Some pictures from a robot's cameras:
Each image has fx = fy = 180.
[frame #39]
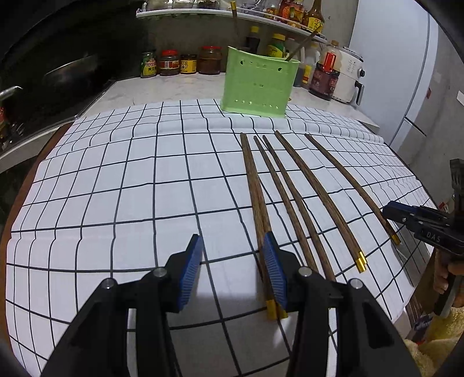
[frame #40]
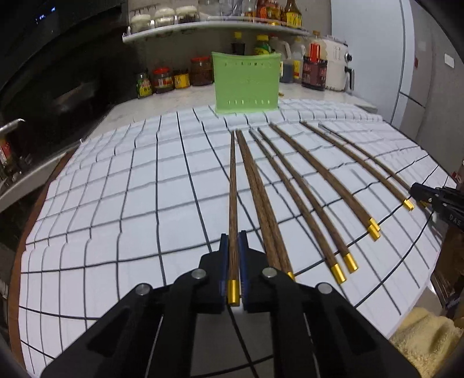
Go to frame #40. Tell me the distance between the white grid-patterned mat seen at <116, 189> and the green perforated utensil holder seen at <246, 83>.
29.9 centimetres
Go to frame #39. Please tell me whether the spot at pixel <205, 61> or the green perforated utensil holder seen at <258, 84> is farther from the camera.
the spot at pixel <205, 61>
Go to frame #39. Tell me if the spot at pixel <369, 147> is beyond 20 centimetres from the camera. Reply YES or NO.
YES
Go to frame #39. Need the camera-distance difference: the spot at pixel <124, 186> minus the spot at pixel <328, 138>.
-15.3 centimetres
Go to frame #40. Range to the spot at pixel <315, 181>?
18.5 centimetres
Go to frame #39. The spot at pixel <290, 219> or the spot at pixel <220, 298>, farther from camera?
the spot at pixel <290, 219>
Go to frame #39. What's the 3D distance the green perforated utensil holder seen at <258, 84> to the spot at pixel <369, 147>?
33.3 centimetres
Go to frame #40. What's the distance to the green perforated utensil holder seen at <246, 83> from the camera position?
30.5 centimetres
